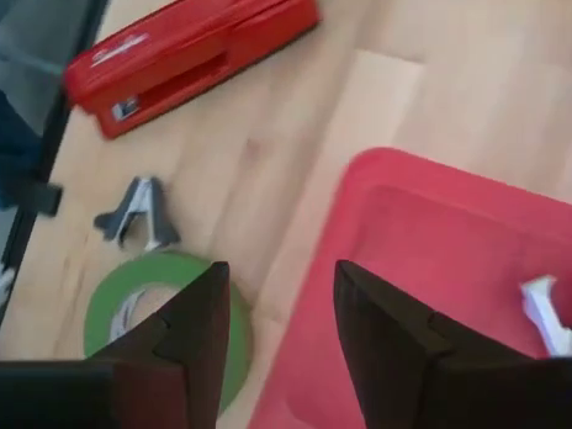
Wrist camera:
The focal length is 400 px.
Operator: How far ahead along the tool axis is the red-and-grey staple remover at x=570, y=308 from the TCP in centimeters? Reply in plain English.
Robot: The red-and-grey staple remover at x=570, y=308 lies ahead of the gripper tips, along the gripper axis, by 9.4 centimeters.
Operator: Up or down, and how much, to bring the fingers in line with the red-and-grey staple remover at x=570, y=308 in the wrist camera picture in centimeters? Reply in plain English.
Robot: In the eye-in-hand camera, the up/down gap between the gripper's aim and the red-and-grey staple remover at x=570, y=308 is 7.5 centimeters down.
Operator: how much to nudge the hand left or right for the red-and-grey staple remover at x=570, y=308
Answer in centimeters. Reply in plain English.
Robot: I need to move sideways to line up with the red-and-grey staple remover at x=570, y=308, and the move is 17.2 centimeters right.
